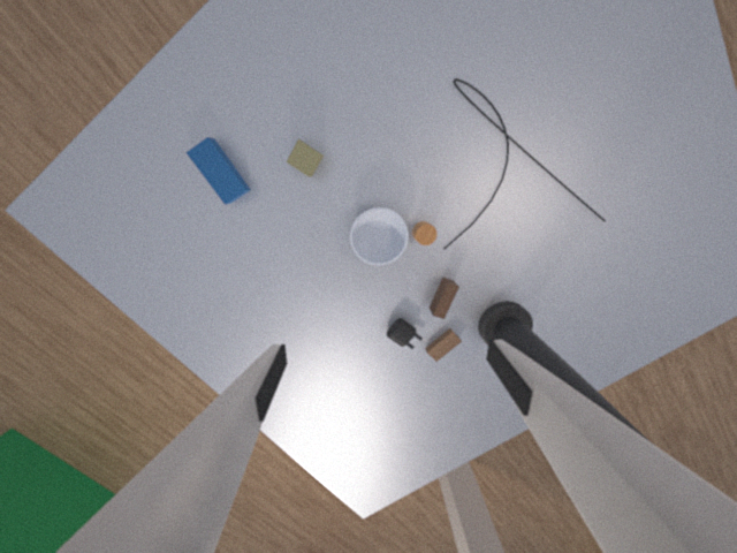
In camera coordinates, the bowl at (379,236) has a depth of 0.456 m.
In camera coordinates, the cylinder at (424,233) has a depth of 0.431 m.
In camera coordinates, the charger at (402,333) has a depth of 0.491 m.
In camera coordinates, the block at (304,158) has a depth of 0.387 m.
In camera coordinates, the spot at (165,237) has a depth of 0.449 m.
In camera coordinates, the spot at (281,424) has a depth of 0.576 m.
